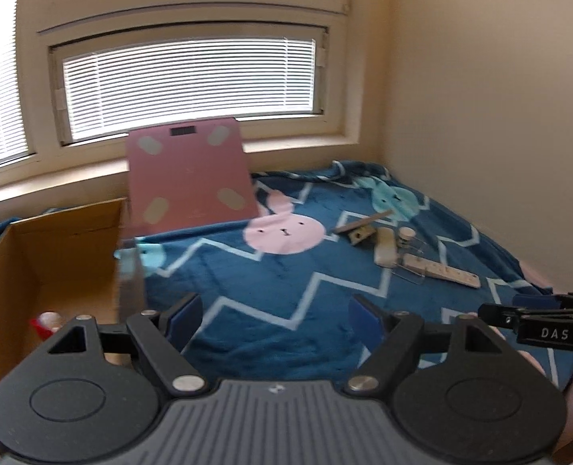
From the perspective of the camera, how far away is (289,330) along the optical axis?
0.371 m

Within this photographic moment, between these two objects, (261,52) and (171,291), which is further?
(261,52)

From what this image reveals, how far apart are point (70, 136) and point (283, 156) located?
53.5 cm

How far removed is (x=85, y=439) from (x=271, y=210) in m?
0.604

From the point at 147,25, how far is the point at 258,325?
656 millimetres

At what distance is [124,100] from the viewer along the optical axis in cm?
57.8

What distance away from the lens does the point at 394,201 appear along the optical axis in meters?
0.657

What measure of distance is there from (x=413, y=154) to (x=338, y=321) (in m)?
0.502

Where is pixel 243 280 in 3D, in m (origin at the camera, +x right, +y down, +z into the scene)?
(-0.064, 0.074, 0.447)

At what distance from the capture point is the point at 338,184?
714mm

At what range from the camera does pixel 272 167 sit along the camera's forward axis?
2.308ft

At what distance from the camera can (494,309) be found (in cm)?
19.1

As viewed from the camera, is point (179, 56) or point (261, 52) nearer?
point (179, 56)

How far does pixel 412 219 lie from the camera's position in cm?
60.7

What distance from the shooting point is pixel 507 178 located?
18.00 inches

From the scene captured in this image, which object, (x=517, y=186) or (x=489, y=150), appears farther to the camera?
(x=489, y=150)

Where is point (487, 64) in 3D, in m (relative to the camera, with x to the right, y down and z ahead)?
(0.402, -0.328, 0.421)
